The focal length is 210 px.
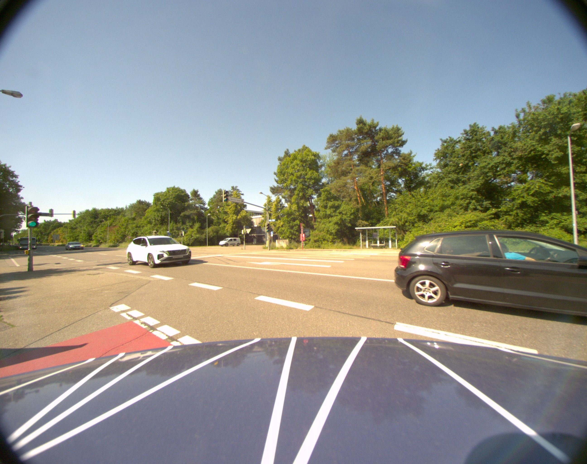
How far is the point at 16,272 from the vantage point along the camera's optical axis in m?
11.7

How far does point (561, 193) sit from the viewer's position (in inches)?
704

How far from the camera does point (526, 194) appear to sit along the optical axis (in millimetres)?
19267

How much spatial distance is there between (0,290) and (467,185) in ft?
123

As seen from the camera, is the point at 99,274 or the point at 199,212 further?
the point at 199,212

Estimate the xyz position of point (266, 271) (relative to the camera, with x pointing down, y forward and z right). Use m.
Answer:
(1.62, 8.92, -1.20)

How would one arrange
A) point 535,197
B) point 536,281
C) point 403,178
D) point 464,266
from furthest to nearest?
point 403,178 → point 535,197 → point 464,266 → point 536,281

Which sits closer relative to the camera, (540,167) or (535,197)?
(535,197)

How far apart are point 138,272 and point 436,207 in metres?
26.7

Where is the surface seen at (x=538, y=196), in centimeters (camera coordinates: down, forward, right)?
(-356, 1919, 2272)

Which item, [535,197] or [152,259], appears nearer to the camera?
[152,259]

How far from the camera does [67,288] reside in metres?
7.03

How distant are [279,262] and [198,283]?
5.30 metres

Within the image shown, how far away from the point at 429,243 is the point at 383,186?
26.8 metres

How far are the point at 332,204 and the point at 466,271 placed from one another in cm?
2278

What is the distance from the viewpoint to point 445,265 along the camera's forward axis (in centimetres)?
373

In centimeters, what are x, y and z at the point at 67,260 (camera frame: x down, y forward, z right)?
(220, 1733, -1910)

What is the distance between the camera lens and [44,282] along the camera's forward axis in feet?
27.1

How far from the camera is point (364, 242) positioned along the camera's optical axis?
27.8 metres

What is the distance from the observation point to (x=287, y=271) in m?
8.90

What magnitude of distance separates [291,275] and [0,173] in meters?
66.7

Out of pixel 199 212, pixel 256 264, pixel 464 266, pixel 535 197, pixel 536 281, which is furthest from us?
pixel 199 212

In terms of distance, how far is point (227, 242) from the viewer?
1685 inches
